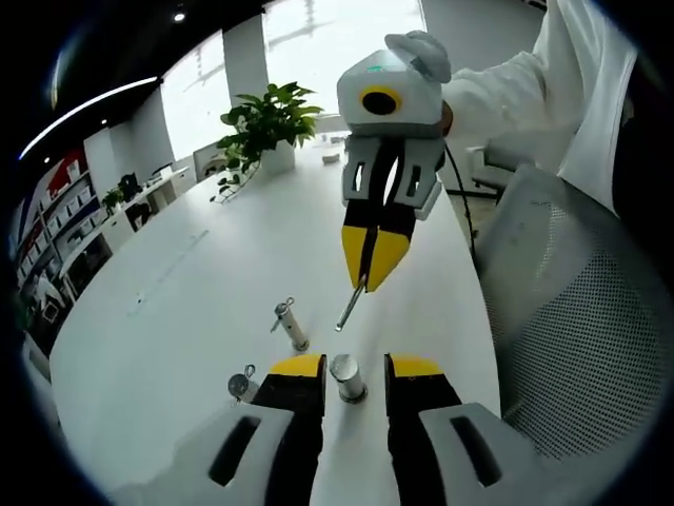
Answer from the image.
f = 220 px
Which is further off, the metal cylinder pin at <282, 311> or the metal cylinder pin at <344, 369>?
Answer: the metal cylinder pin at <282, 311>
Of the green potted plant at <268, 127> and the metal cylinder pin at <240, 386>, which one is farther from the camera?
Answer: the green potted plant
